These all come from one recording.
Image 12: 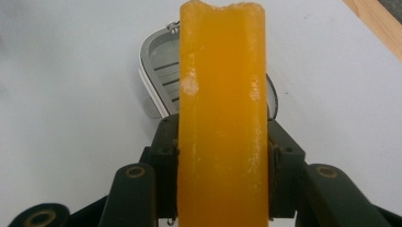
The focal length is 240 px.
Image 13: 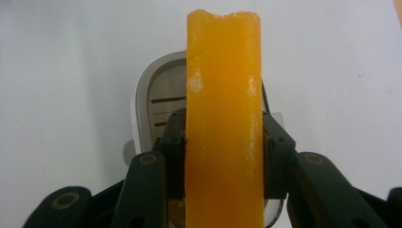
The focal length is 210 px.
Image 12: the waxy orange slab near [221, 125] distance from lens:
8.2 centimeters
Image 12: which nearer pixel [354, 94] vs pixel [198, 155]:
pixel [198, 155]
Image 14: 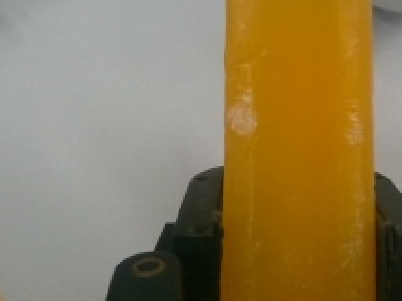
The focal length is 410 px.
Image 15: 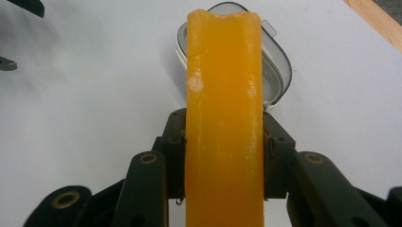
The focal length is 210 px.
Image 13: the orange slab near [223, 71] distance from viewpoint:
8.3 centimeters
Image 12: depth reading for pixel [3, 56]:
25.1 centimeters
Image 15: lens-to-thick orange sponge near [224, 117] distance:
8.2 centimeters
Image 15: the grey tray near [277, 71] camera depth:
20.1 centimeters
